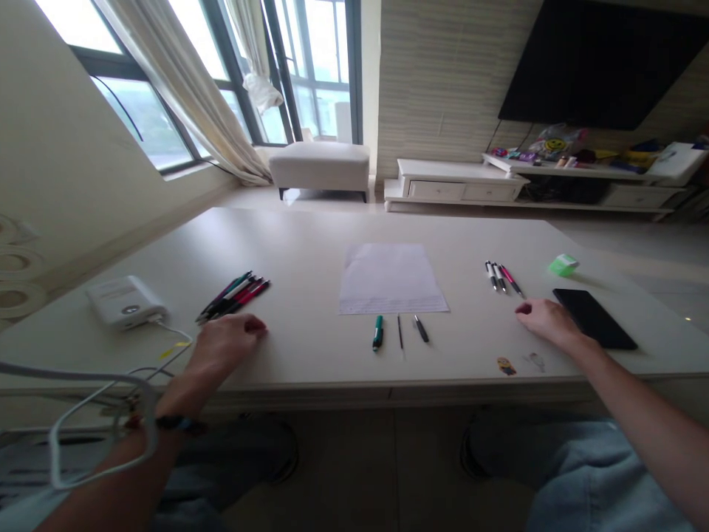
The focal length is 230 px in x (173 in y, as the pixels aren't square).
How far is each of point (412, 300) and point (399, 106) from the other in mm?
1930

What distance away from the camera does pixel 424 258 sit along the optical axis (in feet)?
1.923

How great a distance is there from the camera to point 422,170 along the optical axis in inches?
61.24

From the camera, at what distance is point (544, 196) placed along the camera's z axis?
1579 mm

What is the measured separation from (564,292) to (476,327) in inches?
9.91

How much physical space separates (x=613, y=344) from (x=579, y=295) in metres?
0.137

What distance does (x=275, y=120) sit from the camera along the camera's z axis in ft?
7.429

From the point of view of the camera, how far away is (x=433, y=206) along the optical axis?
1706mm

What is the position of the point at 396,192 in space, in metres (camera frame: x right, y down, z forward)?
(0.319, -0.723, 1.683)

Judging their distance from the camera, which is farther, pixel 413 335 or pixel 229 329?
pixel 413 335

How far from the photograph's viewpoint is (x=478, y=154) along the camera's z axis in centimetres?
176.0

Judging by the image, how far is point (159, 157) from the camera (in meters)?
1.543

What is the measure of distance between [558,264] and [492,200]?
4.410ft

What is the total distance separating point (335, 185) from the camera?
5.687 ft

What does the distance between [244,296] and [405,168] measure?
5.176 ft

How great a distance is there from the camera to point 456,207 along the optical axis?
177.4 cm

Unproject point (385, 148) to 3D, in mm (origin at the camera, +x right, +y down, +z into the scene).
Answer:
(245, -1220, 1793)

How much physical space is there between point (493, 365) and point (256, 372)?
35.8 cm

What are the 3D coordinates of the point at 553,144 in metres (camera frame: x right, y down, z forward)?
(1.440, -1.179, 1.435)
